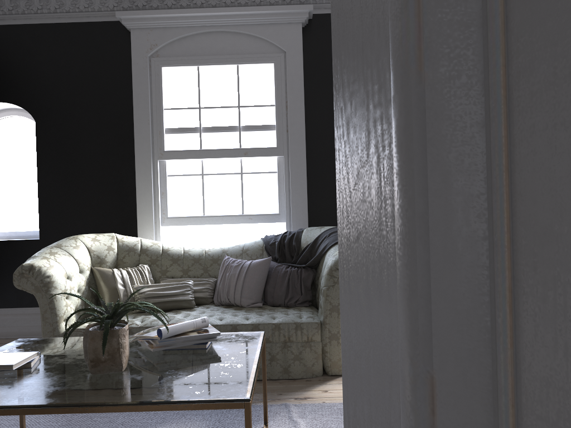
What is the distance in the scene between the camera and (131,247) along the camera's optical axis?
4762mm

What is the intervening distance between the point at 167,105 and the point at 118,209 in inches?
50.1

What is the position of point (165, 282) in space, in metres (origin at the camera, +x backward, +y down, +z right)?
(-4.64, 0.55, -1.12)

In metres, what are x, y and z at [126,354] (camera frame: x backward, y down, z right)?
(-2.21, 0.58, -0.71)

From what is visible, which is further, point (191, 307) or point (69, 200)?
point (69, 200)

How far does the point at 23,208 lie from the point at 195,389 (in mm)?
4830

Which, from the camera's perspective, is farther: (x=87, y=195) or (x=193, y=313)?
(x=87, y=195)

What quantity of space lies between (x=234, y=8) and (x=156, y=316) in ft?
13.2

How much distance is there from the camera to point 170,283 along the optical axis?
442cm

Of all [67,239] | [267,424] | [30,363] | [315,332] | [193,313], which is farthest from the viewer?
[67,239]

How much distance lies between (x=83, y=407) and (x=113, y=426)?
1320 millimetres

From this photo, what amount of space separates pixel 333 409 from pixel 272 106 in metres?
3.35

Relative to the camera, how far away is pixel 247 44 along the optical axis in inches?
211

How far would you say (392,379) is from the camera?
0.73ft

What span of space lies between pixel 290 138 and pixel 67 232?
268cm

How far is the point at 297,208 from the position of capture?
5.31 m

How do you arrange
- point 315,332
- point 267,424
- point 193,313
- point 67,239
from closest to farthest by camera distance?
point 267,424 → point 315,332 → point 193,313 → point 67,239

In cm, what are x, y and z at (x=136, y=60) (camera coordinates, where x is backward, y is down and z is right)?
(-531, -176, -160)

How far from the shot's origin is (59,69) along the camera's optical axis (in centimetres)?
546

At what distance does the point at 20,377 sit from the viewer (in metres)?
2.14

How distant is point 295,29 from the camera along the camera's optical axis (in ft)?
17.4

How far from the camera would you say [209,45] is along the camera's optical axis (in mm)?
5350

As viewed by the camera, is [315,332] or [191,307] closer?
[315,332]
